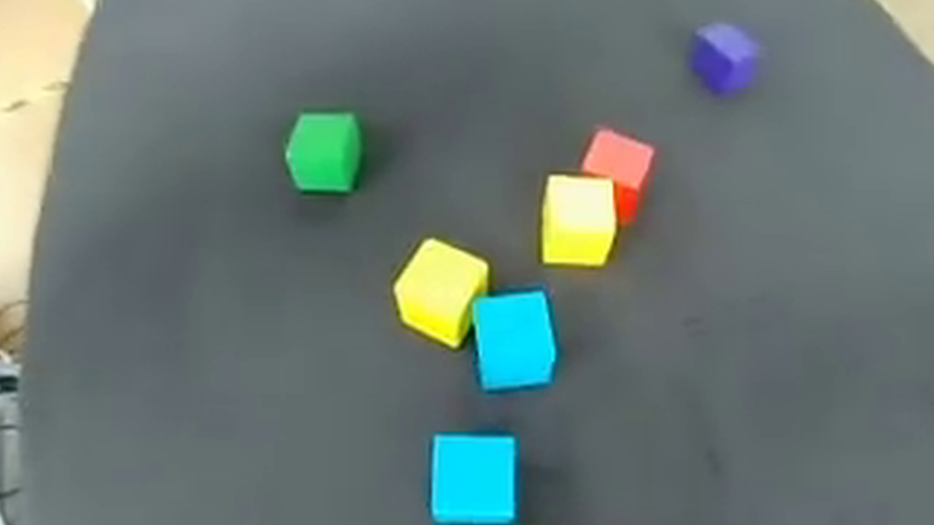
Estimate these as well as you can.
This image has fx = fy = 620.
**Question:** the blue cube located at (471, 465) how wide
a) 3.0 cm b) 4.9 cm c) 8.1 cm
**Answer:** a

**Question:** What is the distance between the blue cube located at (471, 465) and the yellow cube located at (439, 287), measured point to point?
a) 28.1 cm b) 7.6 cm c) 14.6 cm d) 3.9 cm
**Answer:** b

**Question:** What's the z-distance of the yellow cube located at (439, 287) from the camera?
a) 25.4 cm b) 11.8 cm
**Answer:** a

